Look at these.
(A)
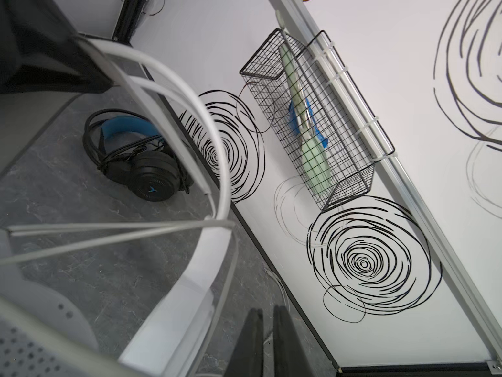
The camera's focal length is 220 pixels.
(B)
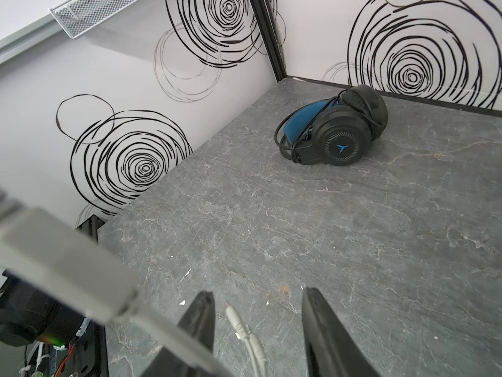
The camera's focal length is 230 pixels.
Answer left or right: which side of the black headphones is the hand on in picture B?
left
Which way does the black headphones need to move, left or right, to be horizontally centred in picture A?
right
